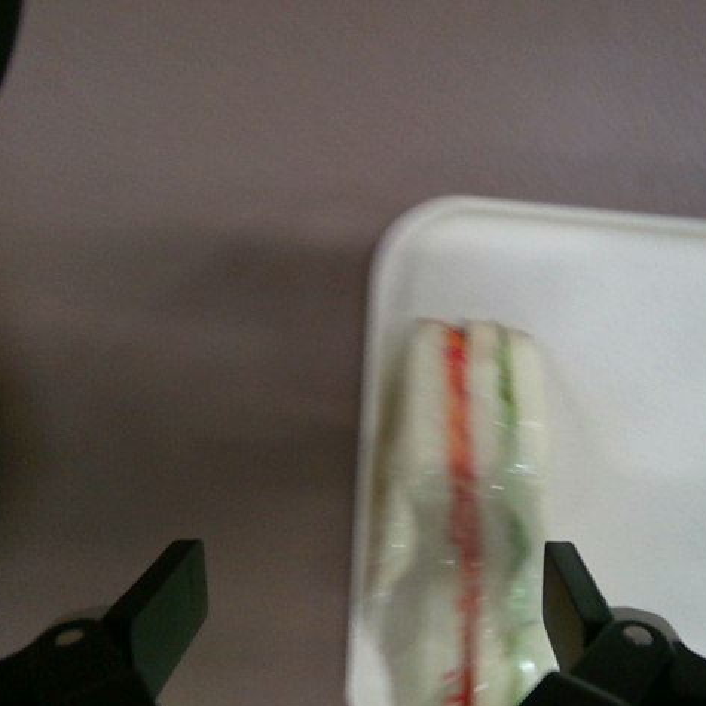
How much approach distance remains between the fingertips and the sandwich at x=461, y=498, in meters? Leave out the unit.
0.018
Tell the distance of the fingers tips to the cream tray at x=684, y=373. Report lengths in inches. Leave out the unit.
5.7
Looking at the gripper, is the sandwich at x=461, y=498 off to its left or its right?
right
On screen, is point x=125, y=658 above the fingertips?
no
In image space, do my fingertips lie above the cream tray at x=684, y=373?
no
